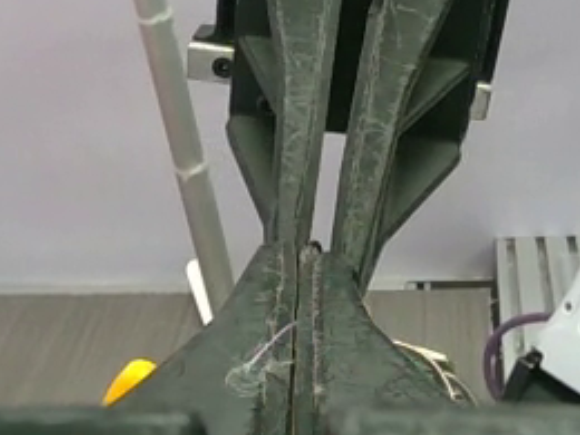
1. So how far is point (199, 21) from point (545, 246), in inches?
Around 15.5 in, point to point.
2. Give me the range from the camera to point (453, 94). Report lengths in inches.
8.0 in from the camera.
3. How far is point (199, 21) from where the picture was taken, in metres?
Approximately 0.760 m.
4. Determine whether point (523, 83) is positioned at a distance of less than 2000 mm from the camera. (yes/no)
yes
